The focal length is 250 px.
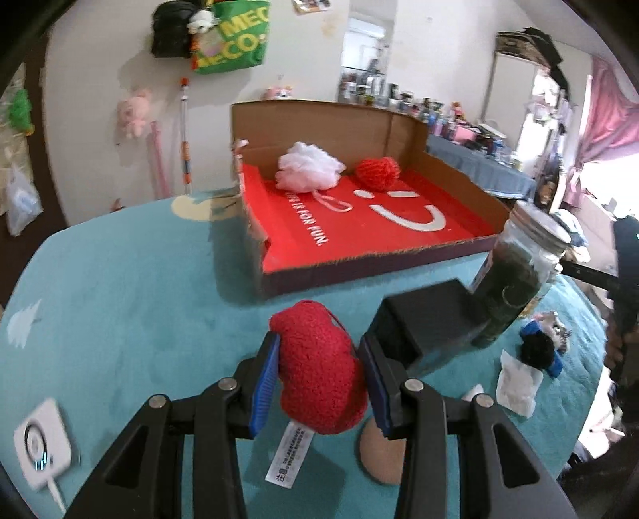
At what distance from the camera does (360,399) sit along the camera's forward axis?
0.333 ft

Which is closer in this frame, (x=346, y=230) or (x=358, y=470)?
(x=358, y=470)

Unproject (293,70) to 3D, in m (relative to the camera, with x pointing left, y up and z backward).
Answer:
(0.135, 1.063, -0.922)

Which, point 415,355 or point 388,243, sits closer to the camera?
point 415,355

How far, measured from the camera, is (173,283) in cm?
20.4

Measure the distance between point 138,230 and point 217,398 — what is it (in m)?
0.30

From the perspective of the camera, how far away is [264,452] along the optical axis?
117 millimetres

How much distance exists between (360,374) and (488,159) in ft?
4.78

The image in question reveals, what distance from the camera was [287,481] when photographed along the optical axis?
105 millimetres

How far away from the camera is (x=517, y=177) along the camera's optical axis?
3.418 ft

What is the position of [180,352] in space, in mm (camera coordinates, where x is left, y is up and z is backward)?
(105, -57, -157)

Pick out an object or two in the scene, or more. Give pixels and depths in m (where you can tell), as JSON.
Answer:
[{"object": "black tin", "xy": [431, 323], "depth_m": 0.121}, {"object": "red knitted ball", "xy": [378, 172], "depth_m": 0.375}, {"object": "open cardboard box", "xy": [360, 224], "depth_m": 0.303}, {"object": "white tissue", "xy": [517, 387]}, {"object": "red fuzzy plush", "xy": [318, 373], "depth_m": 0.101}, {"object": "white bath pouf", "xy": [310, 168], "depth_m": 0.314}]

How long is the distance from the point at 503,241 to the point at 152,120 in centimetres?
140.6

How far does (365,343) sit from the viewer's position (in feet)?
0.37

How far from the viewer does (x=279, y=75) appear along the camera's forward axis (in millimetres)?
922

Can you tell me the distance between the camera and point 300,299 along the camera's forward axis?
209 mm

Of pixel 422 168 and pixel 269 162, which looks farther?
pixel 422 168

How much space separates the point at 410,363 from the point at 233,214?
0.28m
